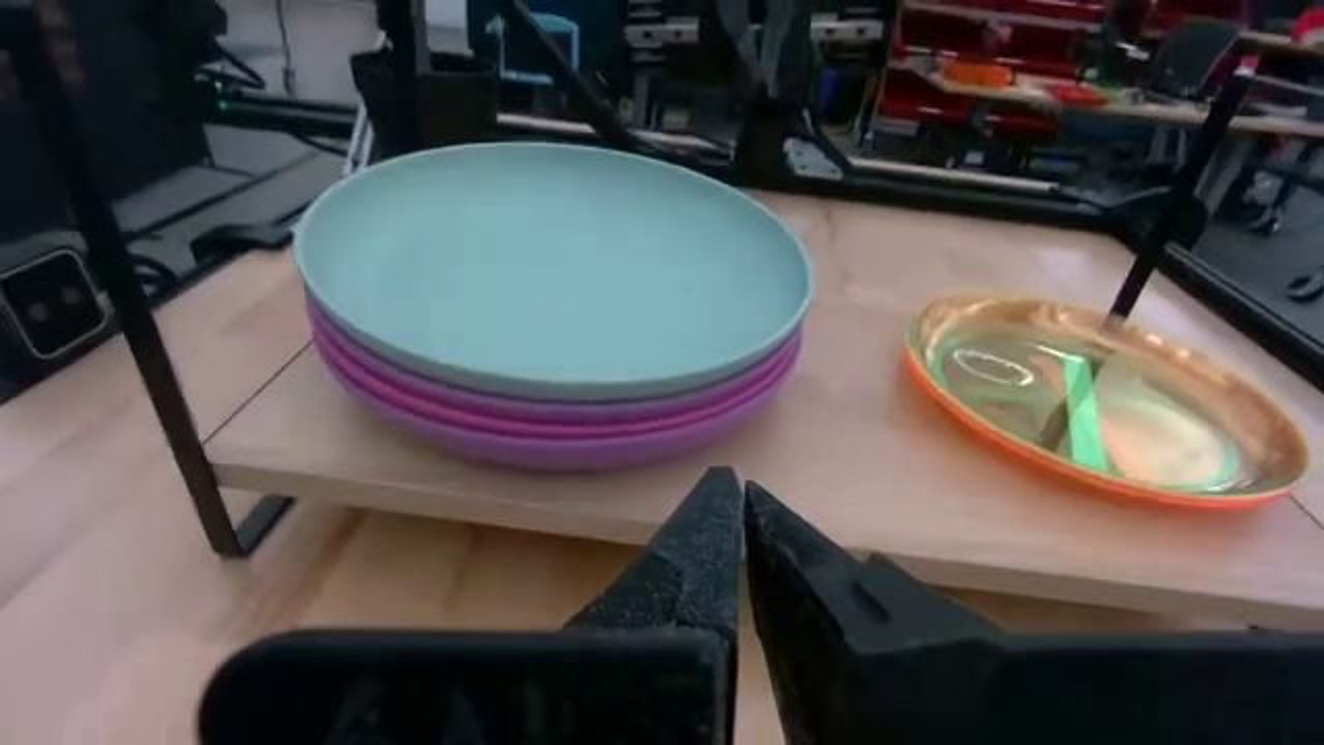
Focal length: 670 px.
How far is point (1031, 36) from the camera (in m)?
2.986
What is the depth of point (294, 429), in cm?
23.3
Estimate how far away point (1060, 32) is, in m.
2.951
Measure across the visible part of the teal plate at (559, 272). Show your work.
Actual size ≈ 18.4 cm
Opposite edges: (296, 252), (809, 291)
Size in pixels = sqrt((809 - 296)^2 + (291 - 252)^2) = 514 px
